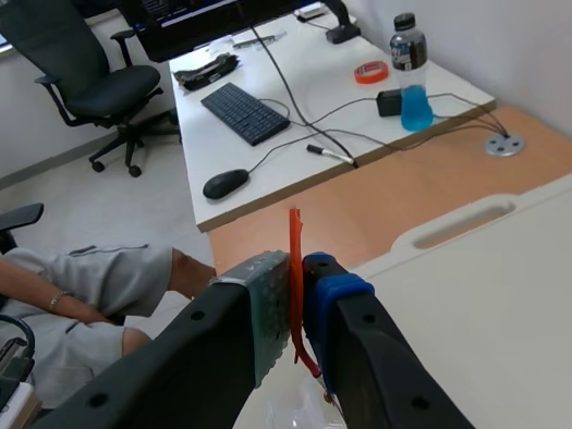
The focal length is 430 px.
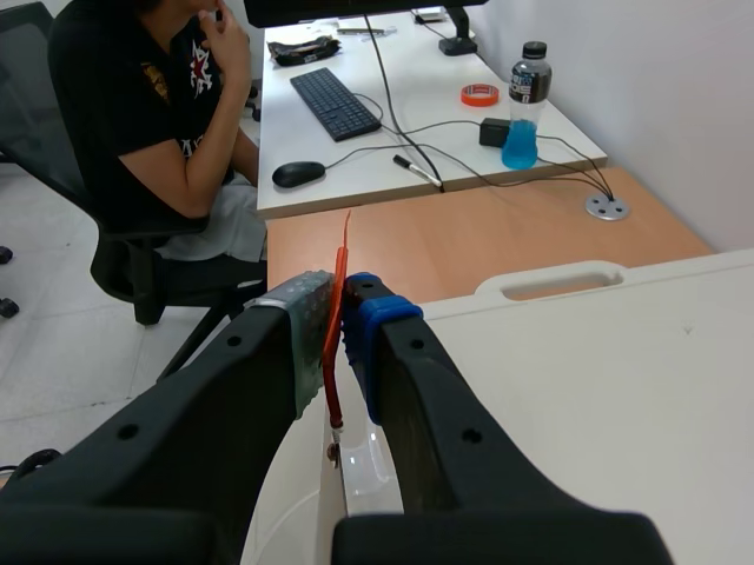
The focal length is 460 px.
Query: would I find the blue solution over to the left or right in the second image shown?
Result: Right
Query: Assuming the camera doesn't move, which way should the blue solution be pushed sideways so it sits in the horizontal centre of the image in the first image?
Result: Left
